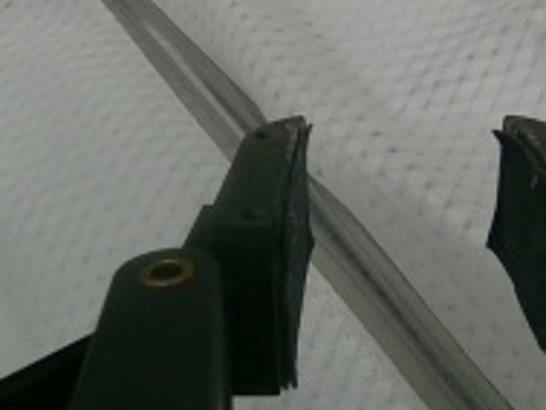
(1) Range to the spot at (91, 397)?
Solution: Around 5.7 cm.
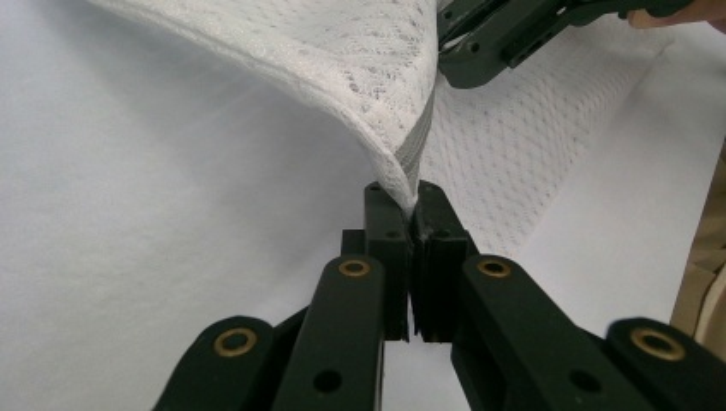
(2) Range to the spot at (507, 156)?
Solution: Around 16.4 cm.
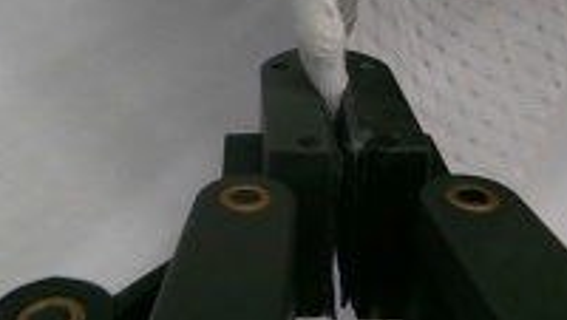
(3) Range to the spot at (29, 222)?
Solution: Around 11.1 cm.
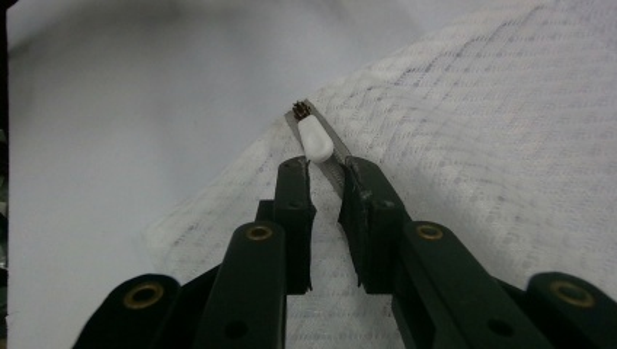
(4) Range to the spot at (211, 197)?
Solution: Around 13.1 cm.
